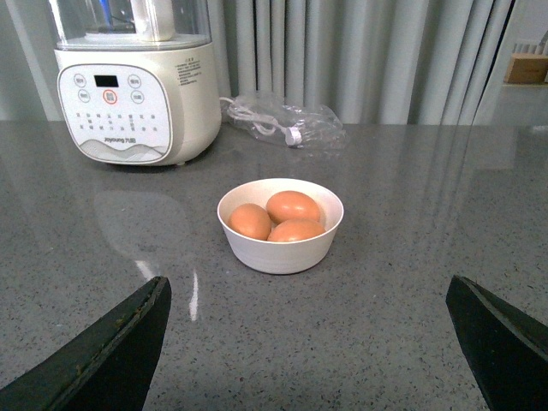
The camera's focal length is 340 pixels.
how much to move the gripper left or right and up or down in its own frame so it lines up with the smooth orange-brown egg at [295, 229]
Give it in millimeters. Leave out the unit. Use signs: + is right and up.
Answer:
(9, -90)
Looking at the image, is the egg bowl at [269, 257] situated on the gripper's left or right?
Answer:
left
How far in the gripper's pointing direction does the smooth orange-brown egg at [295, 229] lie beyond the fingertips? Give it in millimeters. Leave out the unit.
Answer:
168
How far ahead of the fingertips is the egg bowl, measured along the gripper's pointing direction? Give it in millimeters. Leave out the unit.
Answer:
149
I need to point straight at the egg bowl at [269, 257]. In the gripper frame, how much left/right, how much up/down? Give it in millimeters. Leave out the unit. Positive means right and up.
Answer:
(-13, -106)
